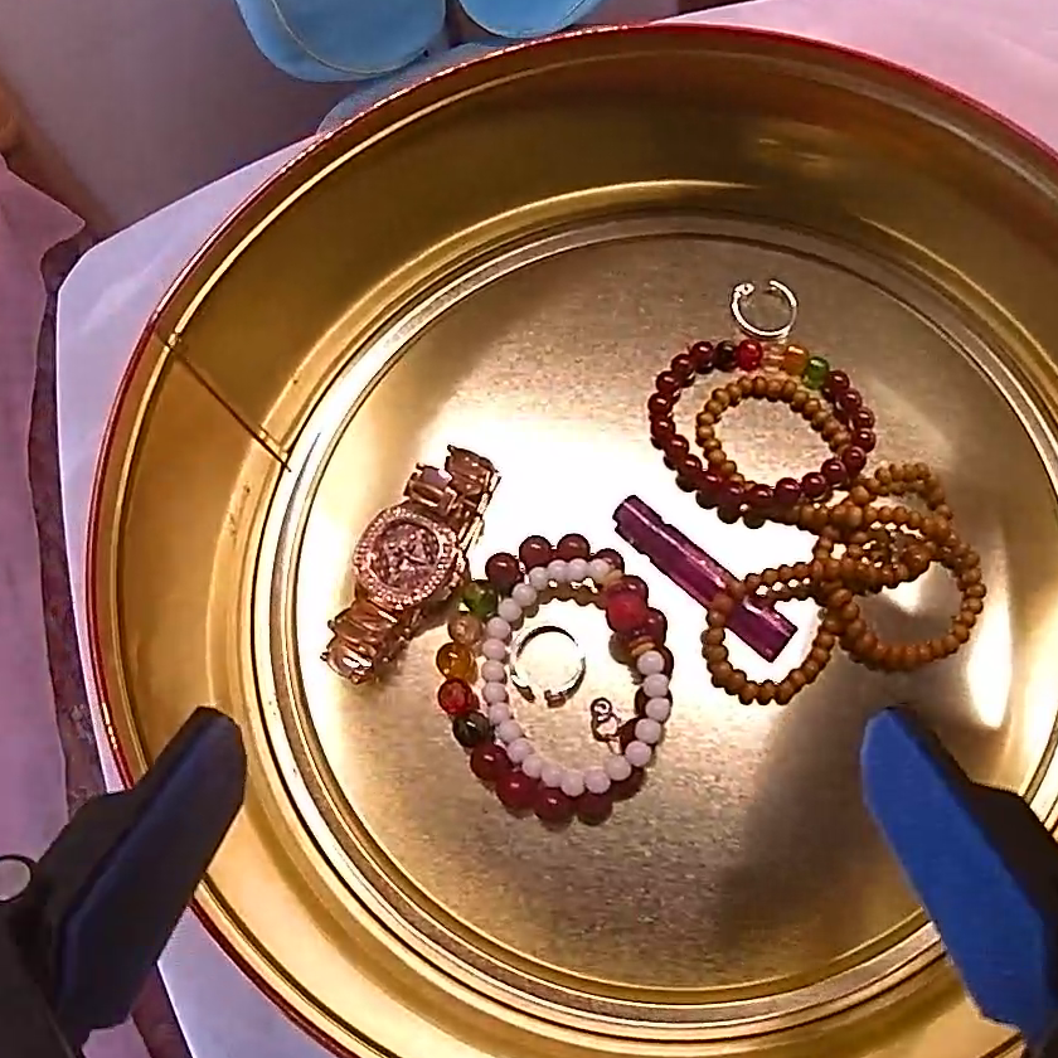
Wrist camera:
Which side of the gold watch at 415,543, left or right, should a spoon go if it must sit between the gold watch at 415,543 and the purple tube at 763,629 in the picture?
=> right
If the gold watch at 415,543 were turned to face toward the purple tube at 763,629, which way would it face in the image, right or left?
=> right
